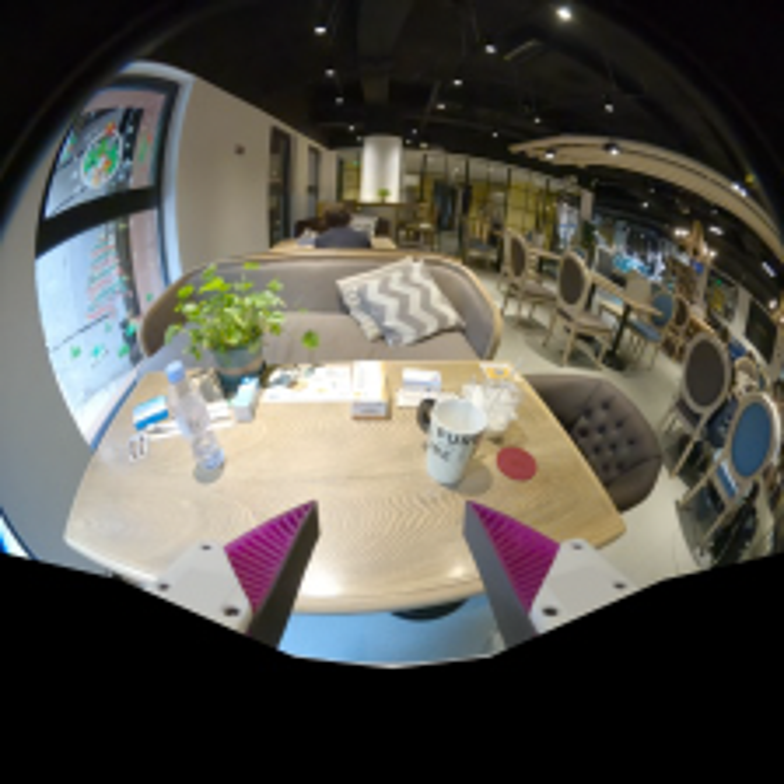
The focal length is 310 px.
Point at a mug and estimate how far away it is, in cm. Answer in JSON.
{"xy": [453, 435], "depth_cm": 45.0}
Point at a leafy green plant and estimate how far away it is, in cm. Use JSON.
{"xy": [225, 316], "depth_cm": 59.9}
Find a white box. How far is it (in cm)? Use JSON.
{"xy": [369, 379], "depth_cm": 68.3}
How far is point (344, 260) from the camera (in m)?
1.54
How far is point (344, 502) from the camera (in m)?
0.48
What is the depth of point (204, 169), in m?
1.42
